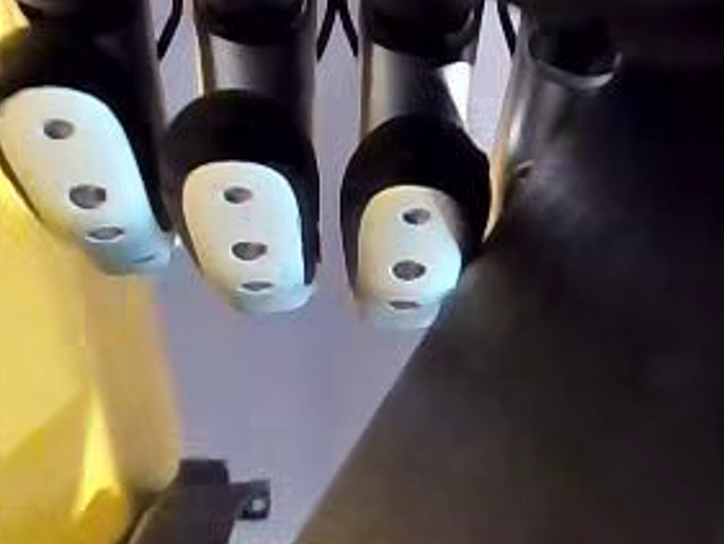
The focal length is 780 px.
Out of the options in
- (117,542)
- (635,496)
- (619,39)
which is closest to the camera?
(635,496)

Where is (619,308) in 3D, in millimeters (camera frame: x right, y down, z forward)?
(20, 3, 60)

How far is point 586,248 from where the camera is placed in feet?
0.216

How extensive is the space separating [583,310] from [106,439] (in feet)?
0.418

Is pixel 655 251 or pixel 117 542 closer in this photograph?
pixel 655 251

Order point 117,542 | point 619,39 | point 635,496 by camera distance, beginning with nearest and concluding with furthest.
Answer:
point 635,496
point 619,39
point 117,542

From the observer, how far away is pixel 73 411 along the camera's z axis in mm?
154

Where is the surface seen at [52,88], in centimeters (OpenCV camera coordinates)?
(-3.2, -1.9, 8.6)

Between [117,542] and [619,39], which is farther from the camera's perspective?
[117,542]

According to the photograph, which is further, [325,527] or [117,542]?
[117,542]

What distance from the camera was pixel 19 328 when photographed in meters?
0.138

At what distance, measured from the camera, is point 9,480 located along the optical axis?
13.7cm

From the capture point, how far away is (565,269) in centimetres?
6.6

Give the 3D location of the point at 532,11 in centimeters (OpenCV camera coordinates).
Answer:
(1.6, -2.5, 7.6)

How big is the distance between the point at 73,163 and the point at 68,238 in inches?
0.55

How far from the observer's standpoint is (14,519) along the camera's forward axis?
0.451 ft

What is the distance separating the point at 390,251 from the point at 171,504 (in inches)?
3.04

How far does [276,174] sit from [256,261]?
0.014 m

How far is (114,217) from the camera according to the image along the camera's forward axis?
10.4 centimetres

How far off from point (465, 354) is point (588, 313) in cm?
1.2

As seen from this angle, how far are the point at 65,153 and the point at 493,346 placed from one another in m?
0.056

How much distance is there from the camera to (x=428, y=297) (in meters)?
0.110

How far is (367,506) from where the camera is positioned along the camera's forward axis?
6.4cm
